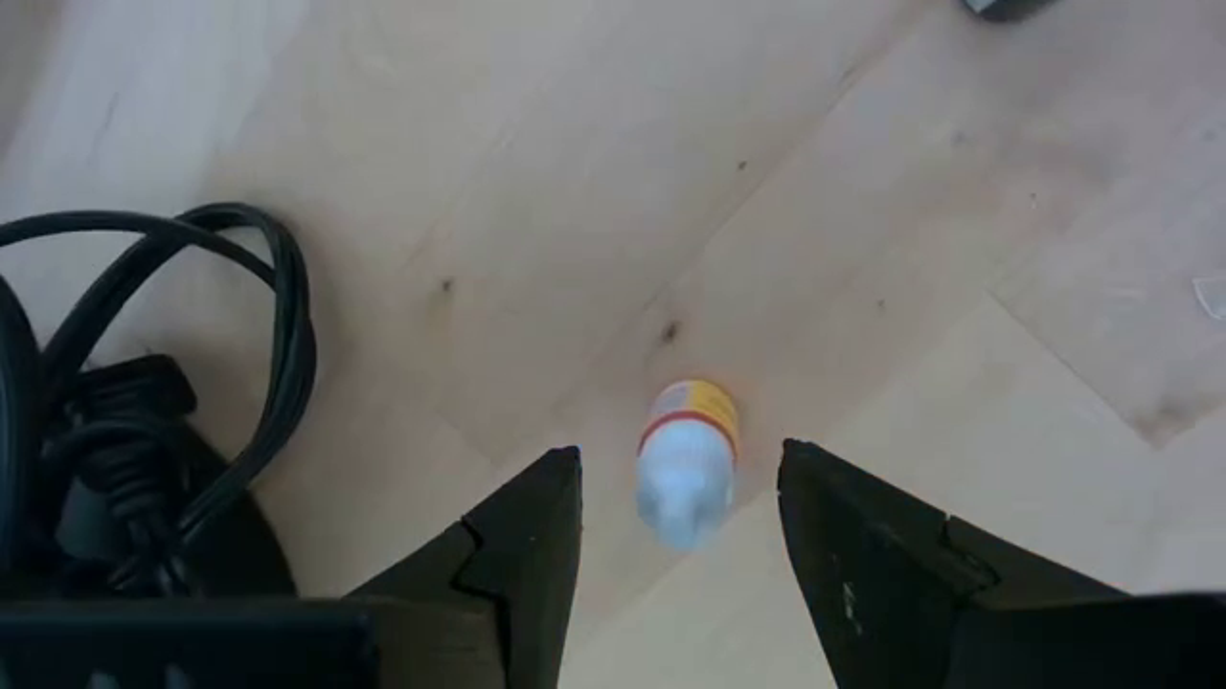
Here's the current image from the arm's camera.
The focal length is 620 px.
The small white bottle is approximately 0.017 m in width.
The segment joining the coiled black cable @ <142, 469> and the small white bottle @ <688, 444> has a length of 0.110 m.
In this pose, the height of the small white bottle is 0.043 m.
